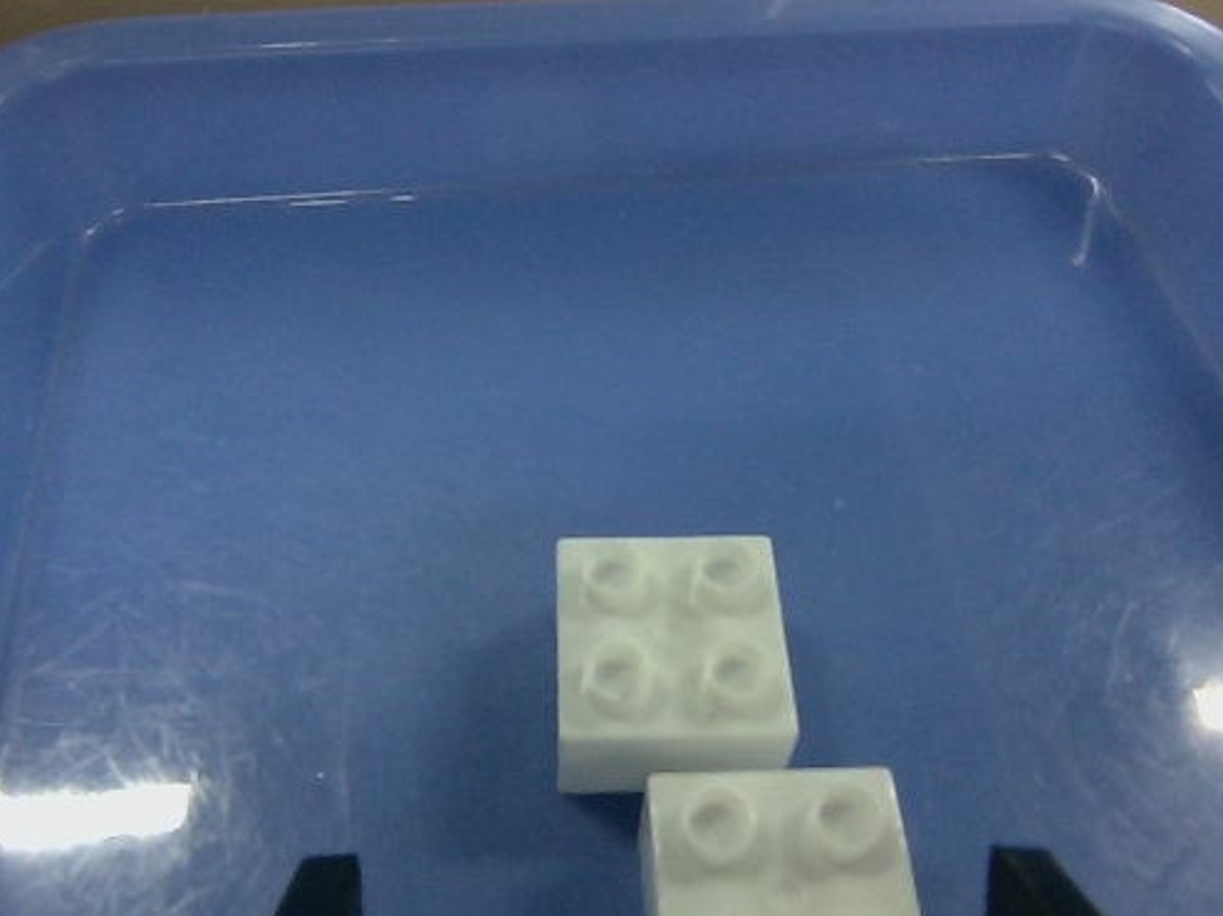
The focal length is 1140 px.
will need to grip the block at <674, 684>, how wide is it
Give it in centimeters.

~3.2 centimeters

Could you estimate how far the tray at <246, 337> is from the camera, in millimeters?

~218 millimeters

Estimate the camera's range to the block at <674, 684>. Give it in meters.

~0.156 meters

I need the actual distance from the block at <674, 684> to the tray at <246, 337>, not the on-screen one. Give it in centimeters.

~11.3 centimeters

